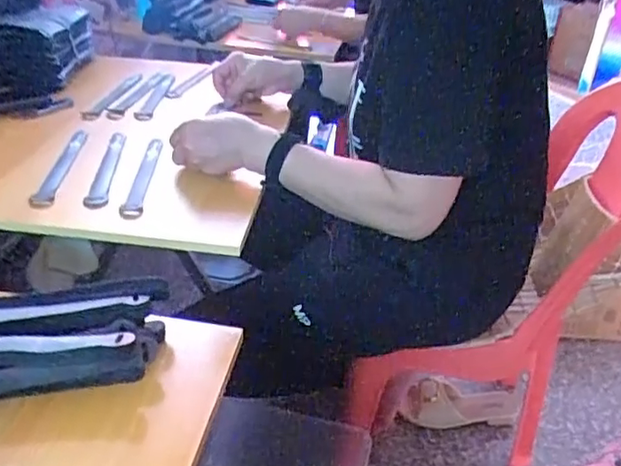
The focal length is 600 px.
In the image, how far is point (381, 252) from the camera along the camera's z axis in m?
0.754

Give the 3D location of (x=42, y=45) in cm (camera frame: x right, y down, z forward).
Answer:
(-43.1, -30.1, 96.1)

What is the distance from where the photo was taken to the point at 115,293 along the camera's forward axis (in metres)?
0.553

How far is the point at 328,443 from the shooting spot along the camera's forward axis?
920mm

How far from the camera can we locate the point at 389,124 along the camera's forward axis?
76.9 centimetres

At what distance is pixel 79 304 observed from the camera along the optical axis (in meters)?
0.537

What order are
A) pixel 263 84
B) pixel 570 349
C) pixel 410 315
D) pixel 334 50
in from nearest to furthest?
1. pixel 410 315
2. pixel 263 84
3. pixel 570 349
4. pixel 334 50

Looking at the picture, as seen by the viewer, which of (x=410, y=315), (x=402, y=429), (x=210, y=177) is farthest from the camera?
(x=402, y=429)

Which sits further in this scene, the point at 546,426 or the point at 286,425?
the point at 546,426

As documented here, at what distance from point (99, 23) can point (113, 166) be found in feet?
2.775

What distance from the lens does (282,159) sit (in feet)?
2.403

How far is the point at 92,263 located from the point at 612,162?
0.775m

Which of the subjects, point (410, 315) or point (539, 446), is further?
point (539, 446)

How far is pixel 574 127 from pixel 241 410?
685 mm

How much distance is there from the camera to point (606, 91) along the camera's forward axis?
3.092 feet

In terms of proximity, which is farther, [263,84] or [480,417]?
[480,417]

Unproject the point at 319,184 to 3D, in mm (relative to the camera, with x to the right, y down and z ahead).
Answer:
(11, -58, 711)

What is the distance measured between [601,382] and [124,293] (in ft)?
3.445

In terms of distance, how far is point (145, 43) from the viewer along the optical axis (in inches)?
59.23

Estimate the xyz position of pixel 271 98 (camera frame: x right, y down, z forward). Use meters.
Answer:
(-0.065, -0.227, 1.014)

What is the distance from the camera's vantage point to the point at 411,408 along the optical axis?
1.106 metres

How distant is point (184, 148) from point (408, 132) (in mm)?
296

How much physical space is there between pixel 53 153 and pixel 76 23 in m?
0.414
